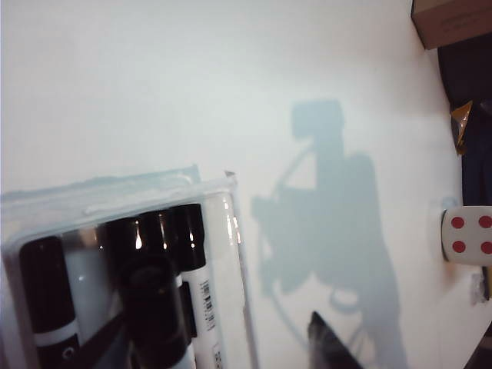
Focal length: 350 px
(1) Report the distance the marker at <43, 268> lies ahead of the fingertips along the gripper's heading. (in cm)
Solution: 2.6 cm
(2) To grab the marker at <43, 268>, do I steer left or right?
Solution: left
